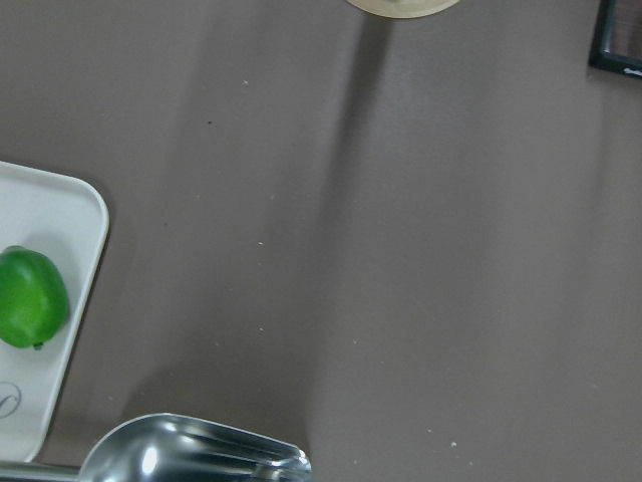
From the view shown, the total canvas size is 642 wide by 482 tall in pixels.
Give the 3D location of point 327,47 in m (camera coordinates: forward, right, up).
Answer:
(0.374, 0.004, 0.155)

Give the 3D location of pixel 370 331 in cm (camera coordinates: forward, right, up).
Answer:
(34.3, 3.6, -6.8)

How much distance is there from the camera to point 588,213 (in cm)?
35.2

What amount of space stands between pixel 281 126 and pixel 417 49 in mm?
126

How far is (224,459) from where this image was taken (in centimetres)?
31.4

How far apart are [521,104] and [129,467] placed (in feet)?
1.271

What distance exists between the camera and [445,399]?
1.101 feet

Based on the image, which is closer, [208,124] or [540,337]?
[540,337]

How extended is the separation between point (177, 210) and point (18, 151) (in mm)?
137

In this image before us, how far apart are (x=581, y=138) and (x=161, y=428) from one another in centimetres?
37.3

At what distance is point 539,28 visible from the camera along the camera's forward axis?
1.226 feet

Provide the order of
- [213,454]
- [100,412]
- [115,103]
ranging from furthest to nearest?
[115,103] → [100,412] → [213,454]

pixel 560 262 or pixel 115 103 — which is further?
pixel 115 103

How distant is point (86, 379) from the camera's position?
341 mm

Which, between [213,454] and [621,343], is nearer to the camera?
[213,454]

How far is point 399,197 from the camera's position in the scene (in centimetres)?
35.6

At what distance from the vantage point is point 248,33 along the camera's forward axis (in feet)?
1.237

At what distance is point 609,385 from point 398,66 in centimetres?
28.7

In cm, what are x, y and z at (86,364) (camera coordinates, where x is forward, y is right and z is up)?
(34.3, -17.4, -9.2)

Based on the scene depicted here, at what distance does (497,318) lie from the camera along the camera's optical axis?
0.343 metres

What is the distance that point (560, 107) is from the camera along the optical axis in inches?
14.33

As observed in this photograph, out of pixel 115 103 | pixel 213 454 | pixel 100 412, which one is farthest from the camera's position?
pixel 115 103
